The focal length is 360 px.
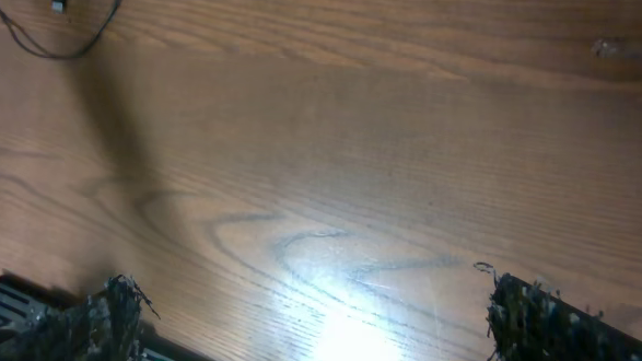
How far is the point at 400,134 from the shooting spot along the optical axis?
1.244ft

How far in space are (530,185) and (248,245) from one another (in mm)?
307

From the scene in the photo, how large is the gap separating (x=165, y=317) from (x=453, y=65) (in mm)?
459

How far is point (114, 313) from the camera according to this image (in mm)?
82

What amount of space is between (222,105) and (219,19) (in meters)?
0.11

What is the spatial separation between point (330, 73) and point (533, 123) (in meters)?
0.21

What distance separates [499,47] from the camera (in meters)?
0.36

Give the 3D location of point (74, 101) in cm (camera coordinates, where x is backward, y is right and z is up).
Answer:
(-50.3, -36.2, 11.7)

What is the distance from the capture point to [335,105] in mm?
399

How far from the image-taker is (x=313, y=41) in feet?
1.34

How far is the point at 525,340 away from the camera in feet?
0.27

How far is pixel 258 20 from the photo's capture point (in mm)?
426

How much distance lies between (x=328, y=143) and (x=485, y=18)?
7.90 inches

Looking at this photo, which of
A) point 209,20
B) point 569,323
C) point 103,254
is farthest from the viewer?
point 103,254

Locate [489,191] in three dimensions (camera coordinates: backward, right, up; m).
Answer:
(-0.355, 0.165, -0.011)

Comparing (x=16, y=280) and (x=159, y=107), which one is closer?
(x=159, y=107)

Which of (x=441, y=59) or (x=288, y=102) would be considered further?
(x=288, y=102)

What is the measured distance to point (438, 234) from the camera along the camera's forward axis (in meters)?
0.37

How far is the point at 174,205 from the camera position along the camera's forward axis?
45.3cm

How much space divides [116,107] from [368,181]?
364 millimetres

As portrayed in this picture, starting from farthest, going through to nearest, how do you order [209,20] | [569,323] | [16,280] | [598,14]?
[16,280] > [209,20] > [598,14] > [569,323]

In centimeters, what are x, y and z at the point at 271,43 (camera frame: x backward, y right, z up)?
(-42.1, -5.9, 16.4)
